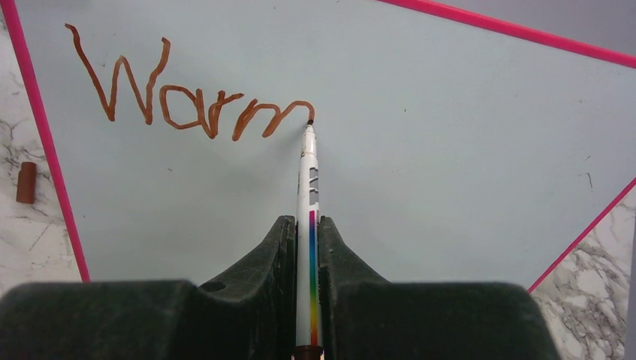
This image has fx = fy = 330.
Question: What distance is the point at (314, 57) from the camera at (centimetres)? Leave out the unit.
Answer: 17

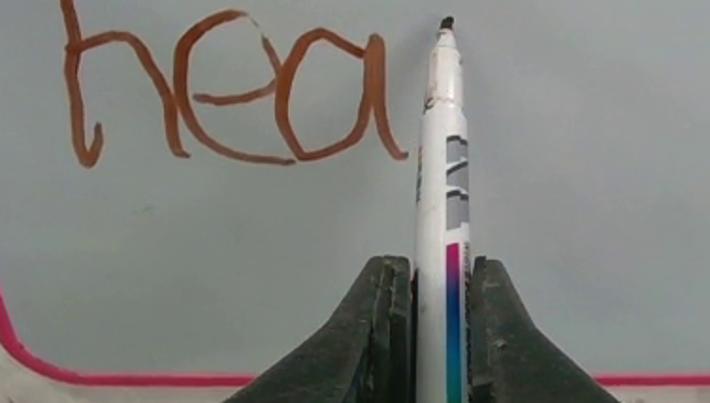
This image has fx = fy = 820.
Question: What distance is the point at (631, 181) from the camera at (centimetres)? Leave out the unit.
Answer: 23

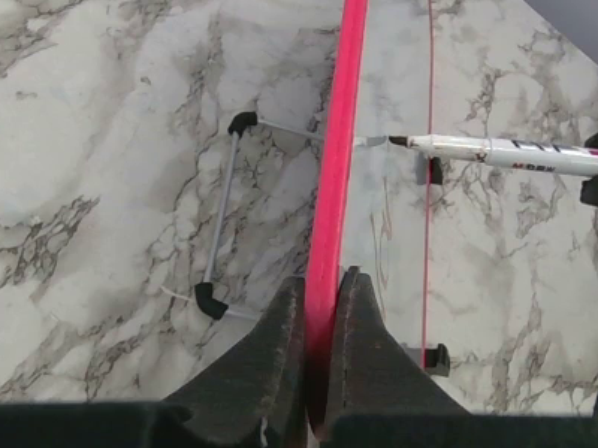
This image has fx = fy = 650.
Question: What distance is the point at (171, 278) from the camera at (centimetres)? Leave out the unit.
Answer: 40

